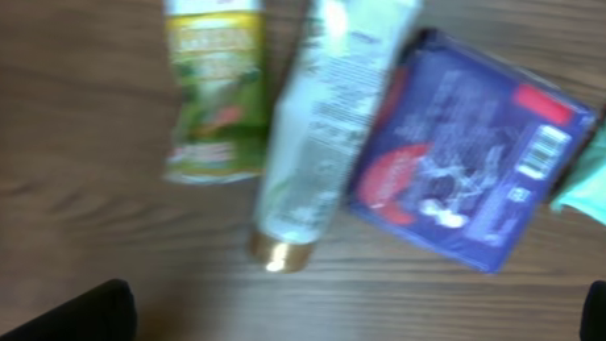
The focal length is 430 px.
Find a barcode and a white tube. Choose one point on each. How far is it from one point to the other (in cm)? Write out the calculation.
Barcode: pixel (551, 138), depth ≈ 26.4 cm
White tube: pixel (364, 8), depth ≈ 27.0 cm
Difference in the image plane ≈ 14.2 cm
Depth difference = 27.0 - 26.4 = 0.6 cm
Total distance = √(difference in the image plane² + depth difference²) = √(14.2² + 0.6²) = 14.2 cm
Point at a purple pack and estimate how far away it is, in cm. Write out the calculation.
Pixel: (480, 128)
Opposite edges: (422, 245), (509, 66)
Apparent size = √((509 - 422)² + (245 - 66)²) = 199 px
Actual size ≈ 12.7 cm
Distance = focal length · actual size / apparent size = 430 · 12.7 / 199 = 27.4 cm
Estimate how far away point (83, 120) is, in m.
0.322
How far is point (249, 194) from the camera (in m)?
0.337
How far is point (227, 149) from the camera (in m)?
0.266
